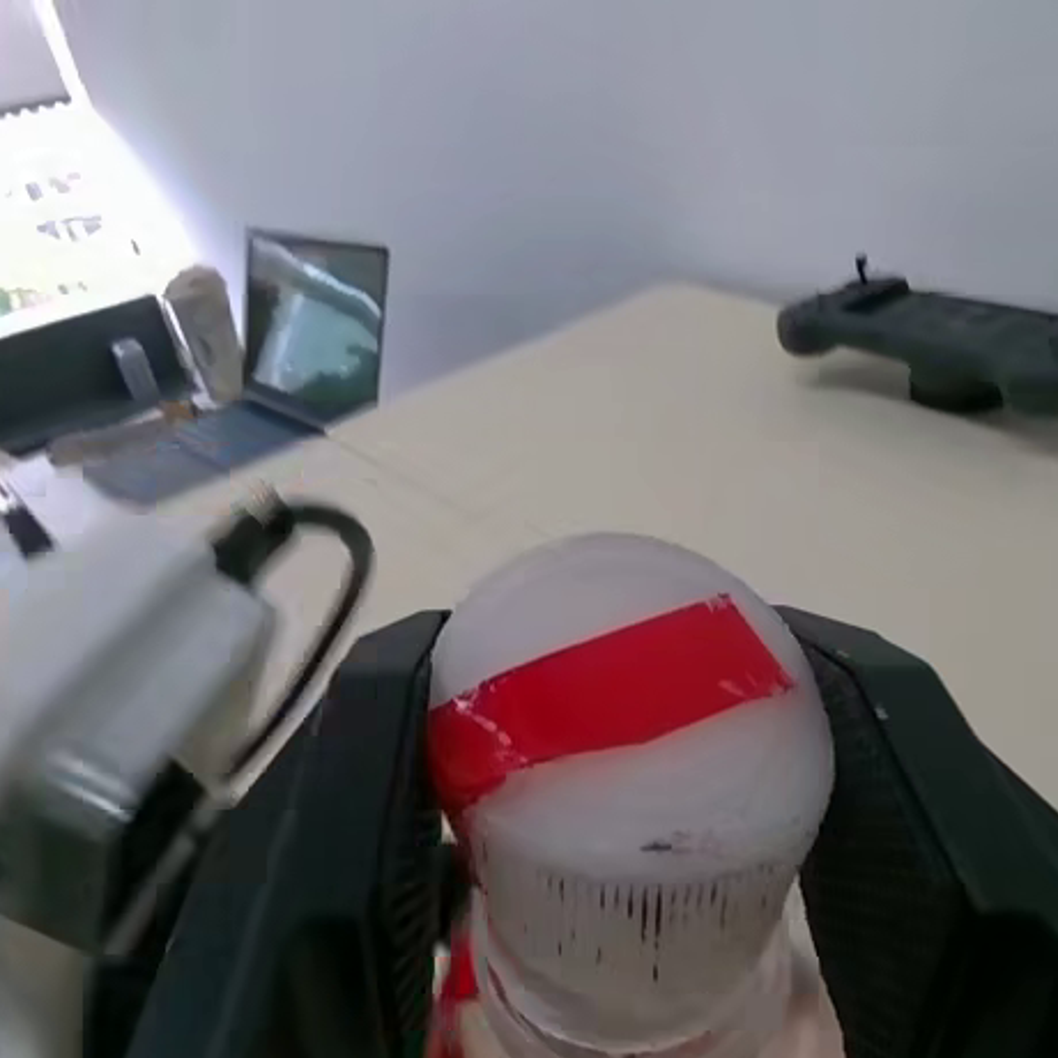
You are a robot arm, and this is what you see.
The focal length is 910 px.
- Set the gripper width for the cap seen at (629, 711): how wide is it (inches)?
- 1.2in
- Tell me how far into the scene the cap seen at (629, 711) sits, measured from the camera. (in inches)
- 2.8in
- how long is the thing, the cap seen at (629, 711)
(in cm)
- 4.8cm
